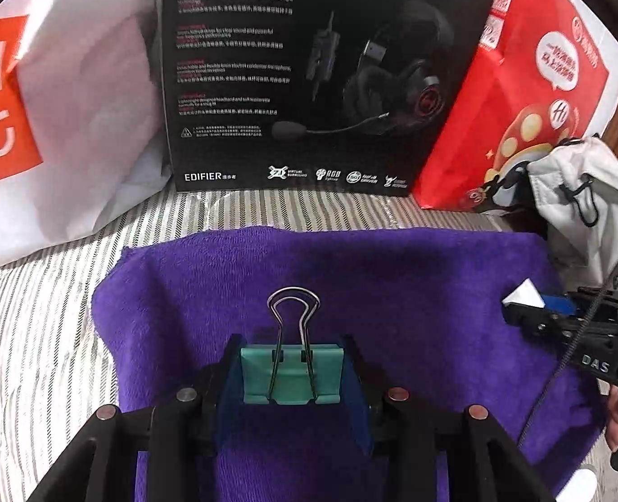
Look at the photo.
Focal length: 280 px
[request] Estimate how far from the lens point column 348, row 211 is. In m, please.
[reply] The camera is 0.226 metres from point column 348, row 211.
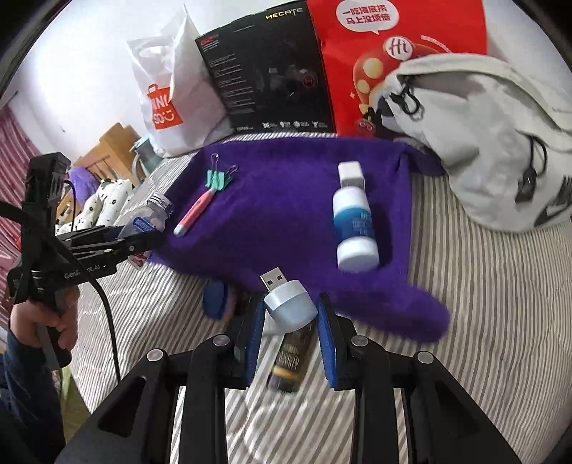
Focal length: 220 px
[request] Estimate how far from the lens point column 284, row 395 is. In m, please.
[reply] The camera is 0.152 metres from point column 284, row 395.
